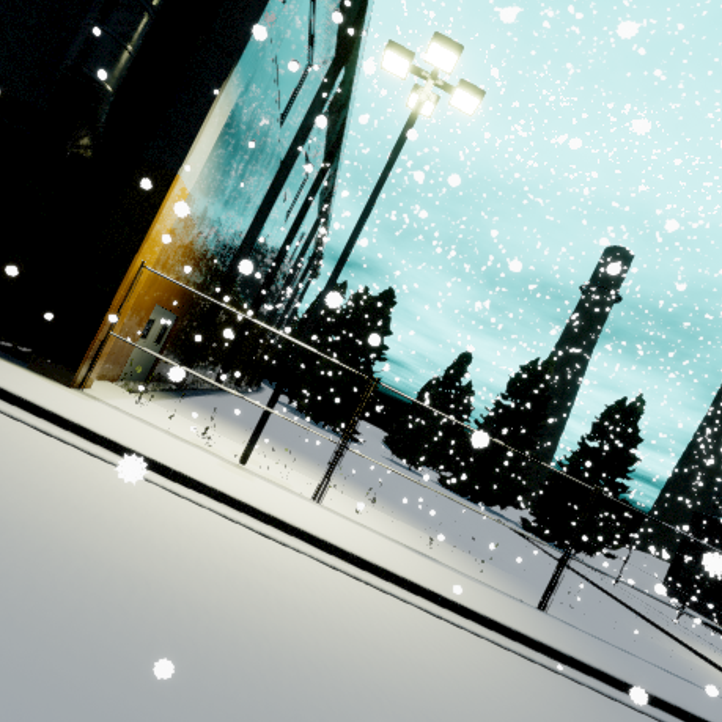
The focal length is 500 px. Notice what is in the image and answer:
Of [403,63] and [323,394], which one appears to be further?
[323,394]

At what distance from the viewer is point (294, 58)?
16.8 m

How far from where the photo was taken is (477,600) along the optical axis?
933cm

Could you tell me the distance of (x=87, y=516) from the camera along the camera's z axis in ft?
17.8

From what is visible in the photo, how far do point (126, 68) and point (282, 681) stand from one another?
10.4 metres

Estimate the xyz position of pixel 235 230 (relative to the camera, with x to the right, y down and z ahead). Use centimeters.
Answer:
(-473, -481, 1876)

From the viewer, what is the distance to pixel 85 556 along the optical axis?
4.61 meters

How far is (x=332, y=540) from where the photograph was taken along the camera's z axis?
8.34m

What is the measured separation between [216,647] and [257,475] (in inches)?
254

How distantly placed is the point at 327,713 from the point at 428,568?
6.15m

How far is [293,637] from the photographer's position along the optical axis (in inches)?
199

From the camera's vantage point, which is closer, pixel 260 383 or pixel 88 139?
pixel 88 139

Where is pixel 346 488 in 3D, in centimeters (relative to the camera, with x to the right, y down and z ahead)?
(-49, 414, 1603)

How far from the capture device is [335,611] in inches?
247

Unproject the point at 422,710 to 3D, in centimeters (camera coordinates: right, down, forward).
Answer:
(61, 352, 493)

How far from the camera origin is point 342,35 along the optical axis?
2002cm

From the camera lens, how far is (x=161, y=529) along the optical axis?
6.10m

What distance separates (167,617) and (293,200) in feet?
86.9

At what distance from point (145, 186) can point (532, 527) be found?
128 ft

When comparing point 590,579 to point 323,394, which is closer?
point 590,579

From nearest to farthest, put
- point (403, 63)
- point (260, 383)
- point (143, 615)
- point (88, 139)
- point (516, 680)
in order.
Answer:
point (143, 615)
point (516, 680)
point (88, 139)
point (403, 63)
point (260, 383)

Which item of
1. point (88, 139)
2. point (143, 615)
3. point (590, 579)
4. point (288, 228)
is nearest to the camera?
point (143, 615)

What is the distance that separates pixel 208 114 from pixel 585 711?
1257 cm
